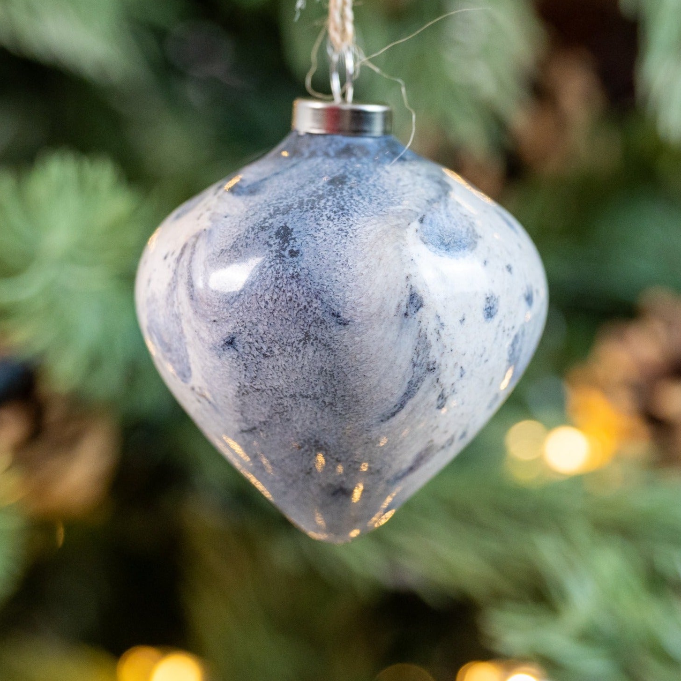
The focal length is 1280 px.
Prompt: Am I right that the blurred pine cone at [43, 437] is closer to the camera than the silver metal cap at [341, 118], or not?
Response: No.

Prompt: Please report the distance between the lens and the hanging bauble at [340, 318].
Response: About 0.232 metres.

Prompt: Find the real distance, not the image one, between the spot at pixel [670, 342] and the silver metal cap at [341, 118].
Response: About 0.171 metres.

Prompt: How far does the camera sit from the spot at pixel [610, 401]?
Response: About 0.374 metres.

Prompt: How far into the scene is the spot at pixel [344, 455], counting from the camera?
Response: About 0.244 metres.

Prompt: please estimate depth for the spot at pixel [670, 342]
Response: About 0.378 metres.

